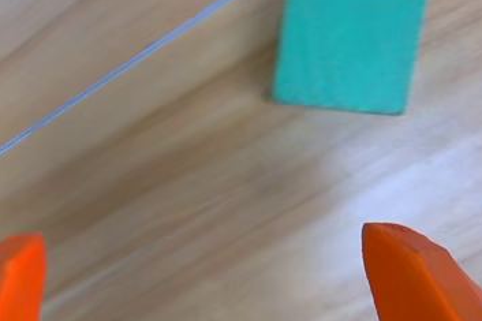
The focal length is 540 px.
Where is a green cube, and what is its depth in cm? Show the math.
Position in the image: (351, 40)
Edges: (278, 31), (417, 47)
Span in pixels = √((417 − 278)² + (47 − 31)²) = 140 px
Actual span ≈ 4.1 cm
Depth = focal length × actual span ÷ span in pixels = 540 × 4.1 ÷ 140 = 15.8 cm
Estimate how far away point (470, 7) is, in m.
0.19
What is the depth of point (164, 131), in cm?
21.5
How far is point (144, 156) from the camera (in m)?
0.22
